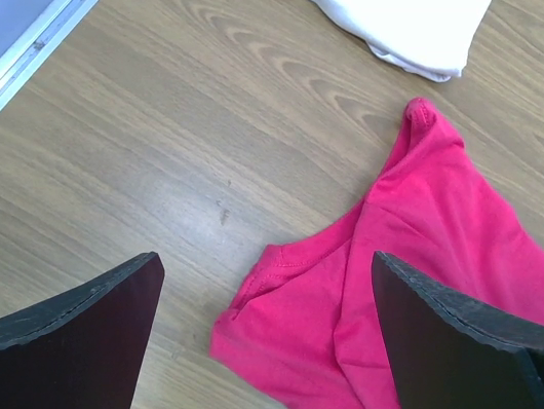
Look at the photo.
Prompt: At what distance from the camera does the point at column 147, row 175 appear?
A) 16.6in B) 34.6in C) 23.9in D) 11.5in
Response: D) 11.5in

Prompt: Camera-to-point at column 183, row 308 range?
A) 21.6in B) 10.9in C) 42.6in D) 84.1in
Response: B) 10.9in

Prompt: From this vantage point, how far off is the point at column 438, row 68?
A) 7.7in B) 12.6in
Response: B) 12.6in

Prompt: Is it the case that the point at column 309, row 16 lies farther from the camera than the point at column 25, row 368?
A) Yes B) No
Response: A) Yes

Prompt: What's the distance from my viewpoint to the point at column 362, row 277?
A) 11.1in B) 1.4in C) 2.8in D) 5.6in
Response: A) 11.1in

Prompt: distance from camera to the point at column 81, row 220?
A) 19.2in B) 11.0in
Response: B) 11.0in

